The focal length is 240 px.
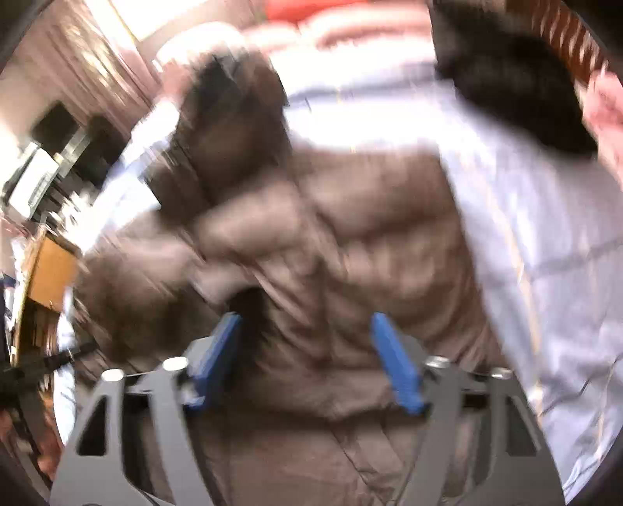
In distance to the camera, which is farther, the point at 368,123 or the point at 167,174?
the point at 368,123

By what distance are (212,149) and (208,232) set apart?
12.0 cm

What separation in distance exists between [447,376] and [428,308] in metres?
0.08

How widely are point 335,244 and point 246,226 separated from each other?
79mm

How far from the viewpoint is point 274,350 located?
17.4 cm

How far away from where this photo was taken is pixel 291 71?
1.672 feet

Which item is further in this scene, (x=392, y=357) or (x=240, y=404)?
(x=240, y=404)

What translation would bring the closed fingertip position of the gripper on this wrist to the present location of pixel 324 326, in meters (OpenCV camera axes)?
(0.011, 0.013, 0.033)

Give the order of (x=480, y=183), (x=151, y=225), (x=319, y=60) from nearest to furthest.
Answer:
1. (x=480, y=183)
2. (x=151, y=225)
3. (x=319, y=60)

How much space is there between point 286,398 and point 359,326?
0.283 ft

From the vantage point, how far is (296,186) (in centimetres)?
25.1

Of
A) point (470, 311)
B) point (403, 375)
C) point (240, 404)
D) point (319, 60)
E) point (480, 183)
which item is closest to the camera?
point (403, 375)

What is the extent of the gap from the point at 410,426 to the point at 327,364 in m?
0.08

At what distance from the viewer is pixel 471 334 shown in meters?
0.13

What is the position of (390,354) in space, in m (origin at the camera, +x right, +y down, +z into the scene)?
(0.036, 0.043, 0.093)

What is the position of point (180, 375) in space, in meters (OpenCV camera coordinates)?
(-0.044, 0.042, 0.067)

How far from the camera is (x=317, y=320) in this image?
16.3 centimetres

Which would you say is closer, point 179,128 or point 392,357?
point 392,357

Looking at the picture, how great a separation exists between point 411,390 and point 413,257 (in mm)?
100

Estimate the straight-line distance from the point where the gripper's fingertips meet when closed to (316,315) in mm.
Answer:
35

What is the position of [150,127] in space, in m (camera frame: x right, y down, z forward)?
(-0.577, -0.472, 0.644)

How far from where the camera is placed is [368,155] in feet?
0.77

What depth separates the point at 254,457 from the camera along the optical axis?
0.476 feet

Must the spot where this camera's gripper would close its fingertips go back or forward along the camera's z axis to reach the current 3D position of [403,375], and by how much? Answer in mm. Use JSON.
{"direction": "back", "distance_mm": 53}

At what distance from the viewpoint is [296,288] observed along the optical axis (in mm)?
168

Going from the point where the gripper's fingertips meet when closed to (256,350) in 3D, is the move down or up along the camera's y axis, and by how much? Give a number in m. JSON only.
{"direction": "down", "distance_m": 0.041}

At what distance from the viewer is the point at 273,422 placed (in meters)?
0.16
